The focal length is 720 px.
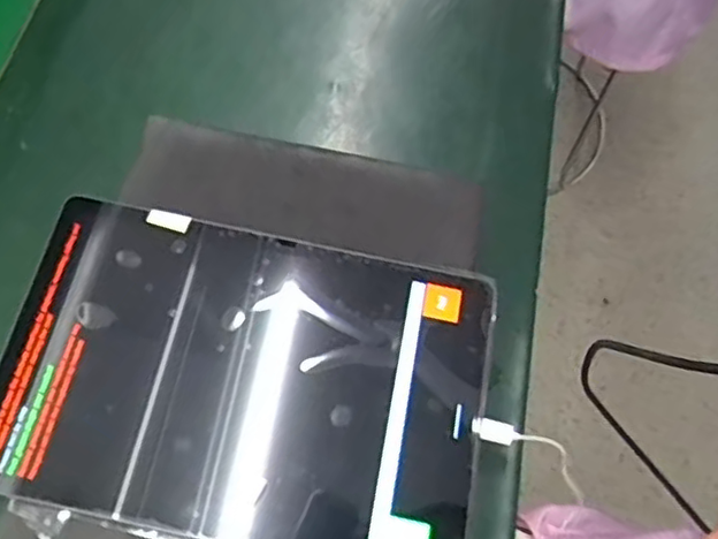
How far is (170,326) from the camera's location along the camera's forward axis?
386 mm

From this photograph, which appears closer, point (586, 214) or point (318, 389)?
point (318, 389)

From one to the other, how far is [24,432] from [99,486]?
4.9cm

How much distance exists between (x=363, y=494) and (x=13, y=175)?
0.997 feet

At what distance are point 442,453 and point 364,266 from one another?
11.0 cm

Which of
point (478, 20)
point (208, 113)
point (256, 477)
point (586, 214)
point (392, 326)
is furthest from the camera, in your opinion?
point (586, 214)

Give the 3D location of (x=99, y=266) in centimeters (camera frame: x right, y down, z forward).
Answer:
(-14.6, -0.2, 39.5)

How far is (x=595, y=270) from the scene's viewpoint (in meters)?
1.275

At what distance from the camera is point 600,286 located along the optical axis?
126.6 centimetres

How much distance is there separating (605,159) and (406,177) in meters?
1.070

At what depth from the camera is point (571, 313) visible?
123.9 cm

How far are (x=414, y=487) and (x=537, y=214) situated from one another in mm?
206

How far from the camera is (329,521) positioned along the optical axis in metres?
0.356

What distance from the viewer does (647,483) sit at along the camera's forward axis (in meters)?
1.118

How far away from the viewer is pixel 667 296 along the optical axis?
4.182 feet

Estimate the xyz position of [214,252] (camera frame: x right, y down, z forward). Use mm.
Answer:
(-83, -10, 406)

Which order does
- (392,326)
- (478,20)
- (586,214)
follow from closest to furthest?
(392,326), (478,20), (586,214)

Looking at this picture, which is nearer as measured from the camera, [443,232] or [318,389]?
[318,389]

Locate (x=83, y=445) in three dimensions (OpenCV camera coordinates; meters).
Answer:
(-0.140, 0.089, 0.359)

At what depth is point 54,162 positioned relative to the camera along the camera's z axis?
46.4cm

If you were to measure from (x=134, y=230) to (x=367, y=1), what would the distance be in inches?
10.69

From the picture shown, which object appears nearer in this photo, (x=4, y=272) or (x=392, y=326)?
(x=392, y=326)

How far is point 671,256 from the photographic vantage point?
1315 mm
